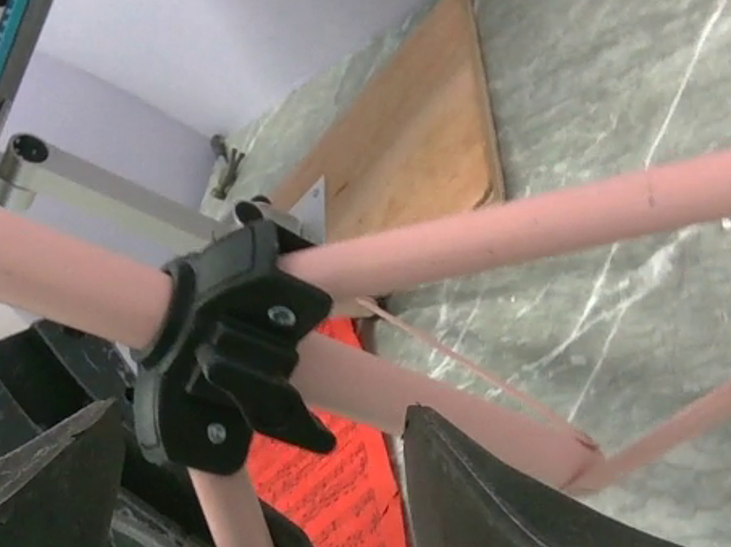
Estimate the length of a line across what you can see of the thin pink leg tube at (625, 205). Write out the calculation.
True span: about 1.2 cm
Edge pixels: (619, 177), (633, 236)
Apparent span = sqrt((633 - 619)^2 + (236 - 177)^2) = 61 px
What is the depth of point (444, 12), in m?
0.530
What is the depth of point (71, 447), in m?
0.116
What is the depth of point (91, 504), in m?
0.126
